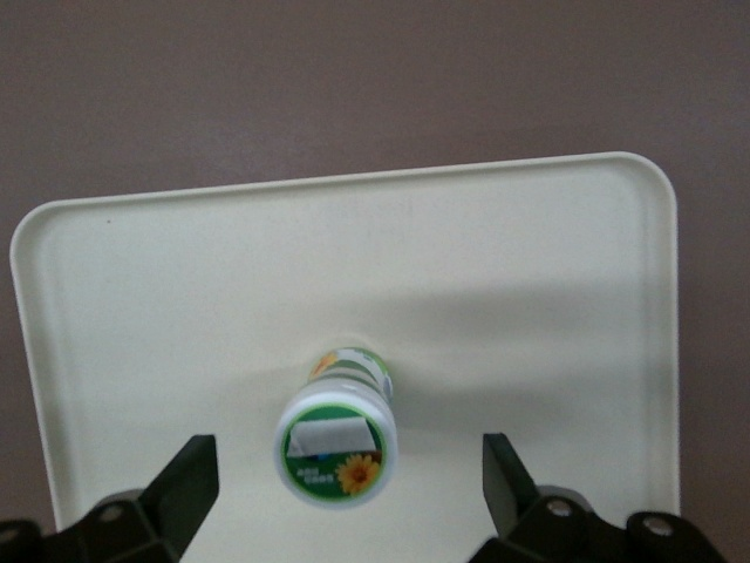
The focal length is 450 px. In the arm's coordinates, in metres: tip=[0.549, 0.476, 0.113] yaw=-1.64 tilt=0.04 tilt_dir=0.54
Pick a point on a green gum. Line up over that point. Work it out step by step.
Green gum: pixel (338, 438)
Spot straight below the gripper: (360, 398)
Gap right in the image: about -0.009 m
Gap up in the image: about -0.016 m
Image right, in the arm's axes = (cos(yaw), sin(yaw)) = (cos(-1.64), sin(-1.64)) = (-0.069, -0.998)
Image up, in the arm's axes = (-sin(yaw), cos(yaw)) = (0.998, -0.069)
Move = gap right * image right + gap up * image up = -0.009 * (-0.069, -0.998) + (-0.016) * (0.998, -0.069) = (-0.015, 0.010) m
Goal = tip + move = (0.549, 0.476) + (-0.015, 0.010) = (0.534, 0.486) m
Distance to move = sqrt((-0.015)^2 + 0.010^2) = 0.018 m
Lined up to begin with (within 0.02 m)? 0.018 < 0.02, so yes
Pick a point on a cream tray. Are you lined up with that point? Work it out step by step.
Cream tray: pixel (526, 293)
Spot straight below the gripper: (360, 398)
Gap right in the image: about 0.095 m
Gap up in the image: about 0.034 m
Image right, in the arm's axes = (cos(yaw), sin(yaw)) = (cos(-1.64), sin(-1.64)) = (-0.069, -0.998)
Image up, in the arm's axes = (-sin(yaw), cos(yaw)) = (0.998, -0.069)
Move = gap right * image right + gap up * image up = 0.095 * (-0.069, -0.998) + 0.034 * (0.998, -0.069) = (0.027, -0.097) m
Goal = tip + move = (0.549, 0.476) + (0.027, -0.097) = (0.576, 0.379) m
Distance to move = sqrt(0.027^2 + (-0.097)^2) = 0.101 m
Lined up (within 0.02 m)? 0.101 >= 0.02, so no
